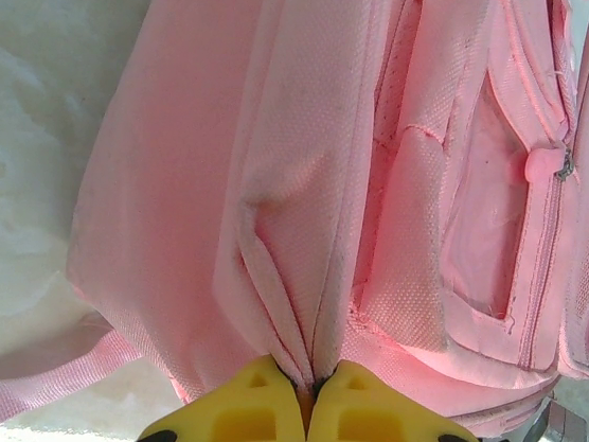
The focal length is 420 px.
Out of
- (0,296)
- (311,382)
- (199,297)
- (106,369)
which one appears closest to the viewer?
(311,382)

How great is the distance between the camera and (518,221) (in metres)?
0.177

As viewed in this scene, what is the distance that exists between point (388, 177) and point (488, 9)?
0.058 m

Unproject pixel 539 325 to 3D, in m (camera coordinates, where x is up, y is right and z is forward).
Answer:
(-0.046, 0.108, 0.178)

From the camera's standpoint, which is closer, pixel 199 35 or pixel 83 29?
pixel 199 35

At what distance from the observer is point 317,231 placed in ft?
0.272

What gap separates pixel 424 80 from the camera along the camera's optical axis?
0.120m

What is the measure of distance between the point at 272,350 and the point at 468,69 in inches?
3.78

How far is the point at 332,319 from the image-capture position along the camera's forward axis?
0.081 metres

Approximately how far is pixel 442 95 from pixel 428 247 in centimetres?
4.4

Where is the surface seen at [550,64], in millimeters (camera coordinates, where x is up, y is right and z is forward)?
(65, 106, 171)

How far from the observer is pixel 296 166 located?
86mm

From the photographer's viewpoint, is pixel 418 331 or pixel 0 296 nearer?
pixel 418 331

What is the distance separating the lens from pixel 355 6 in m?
0.086

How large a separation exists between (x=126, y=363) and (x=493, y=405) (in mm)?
171

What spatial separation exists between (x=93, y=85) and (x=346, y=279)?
15.9 cm

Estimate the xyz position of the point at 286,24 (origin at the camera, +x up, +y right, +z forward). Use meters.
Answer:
(0.043, -0.002, 0.092)

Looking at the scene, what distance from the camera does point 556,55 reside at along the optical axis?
17.4 centimetres

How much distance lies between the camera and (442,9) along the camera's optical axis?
0.125m

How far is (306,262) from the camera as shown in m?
0.083

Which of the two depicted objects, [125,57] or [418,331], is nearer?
[418,331]

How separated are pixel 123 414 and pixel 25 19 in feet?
0.592

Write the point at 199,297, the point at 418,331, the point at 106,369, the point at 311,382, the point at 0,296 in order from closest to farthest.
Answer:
the point at 311,382
the point at 418,331
the point at 199,297
the point at 0,296
the point at 106,369
